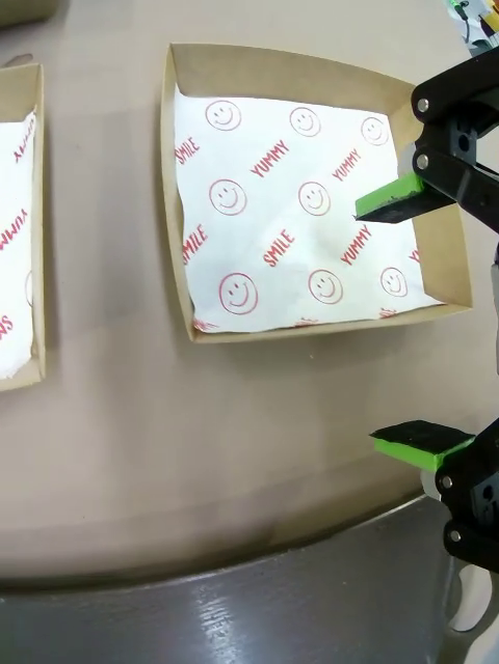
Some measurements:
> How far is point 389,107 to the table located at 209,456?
218 millimeters
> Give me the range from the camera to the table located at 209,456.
160 millimeters
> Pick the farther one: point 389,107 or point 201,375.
point 389,107
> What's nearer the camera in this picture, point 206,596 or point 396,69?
point 206,596
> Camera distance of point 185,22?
158 millimeters
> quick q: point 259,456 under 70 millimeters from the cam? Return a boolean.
false
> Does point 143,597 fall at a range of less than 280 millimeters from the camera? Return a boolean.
true
